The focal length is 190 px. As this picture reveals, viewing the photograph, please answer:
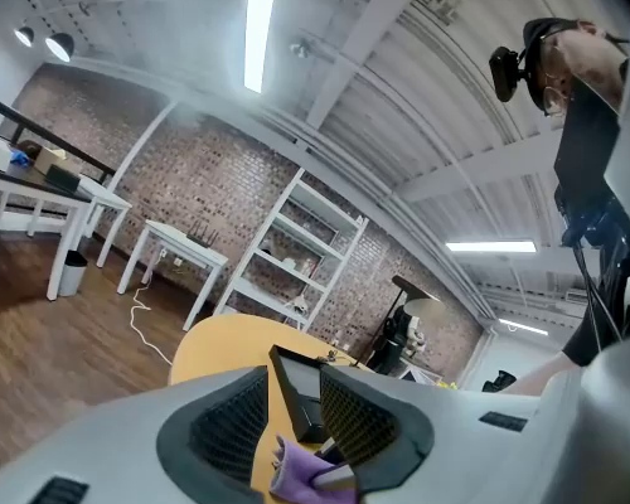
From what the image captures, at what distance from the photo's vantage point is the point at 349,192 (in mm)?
2852

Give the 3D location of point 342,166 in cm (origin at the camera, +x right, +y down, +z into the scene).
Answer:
(37.4, -115.2, 248.7)

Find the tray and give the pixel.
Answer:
(299, 393)

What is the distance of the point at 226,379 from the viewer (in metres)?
0.078

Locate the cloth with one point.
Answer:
(306,475)

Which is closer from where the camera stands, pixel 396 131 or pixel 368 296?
pixel 396 131

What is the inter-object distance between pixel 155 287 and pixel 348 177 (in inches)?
113.77

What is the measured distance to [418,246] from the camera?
330.8 centimetres

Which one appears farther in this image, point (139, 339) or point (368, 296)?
point (368, 296)

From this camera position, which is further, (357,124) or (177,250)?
(357,124)

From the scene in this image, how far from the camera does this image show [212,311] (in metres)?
2.118

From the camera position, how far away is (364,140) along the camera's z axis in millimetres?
2385

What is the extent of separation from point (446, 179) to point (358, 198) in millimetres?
1273

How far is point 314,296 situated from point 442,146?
2.349 meters

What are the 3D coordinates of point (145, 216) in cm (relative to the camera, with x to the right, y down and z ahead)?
(-222.5, -52.2, 197.3)

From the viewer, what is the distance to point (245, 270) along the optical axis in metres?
2.389

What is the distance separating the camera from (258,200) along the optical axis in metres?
2.483

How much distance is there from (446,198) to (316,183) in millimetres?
1901

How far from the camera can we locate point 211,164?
227.6cm
